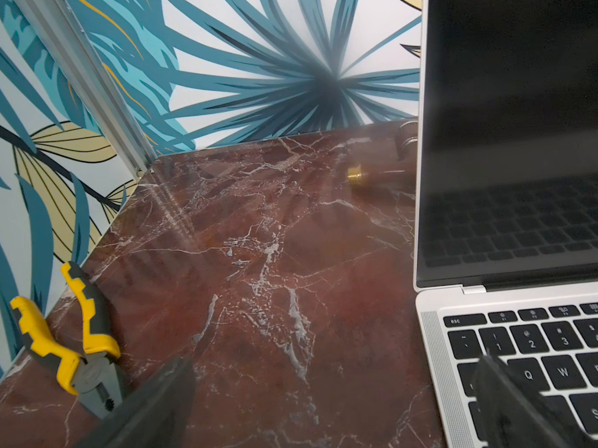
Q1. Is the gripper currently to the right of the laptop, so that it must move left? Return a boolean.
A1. False

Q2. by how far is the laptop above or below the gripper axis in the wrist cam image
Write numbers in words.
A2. One centimetre up

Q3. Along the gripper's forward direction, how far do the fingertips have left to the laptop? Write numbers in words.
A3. Eight centimetres

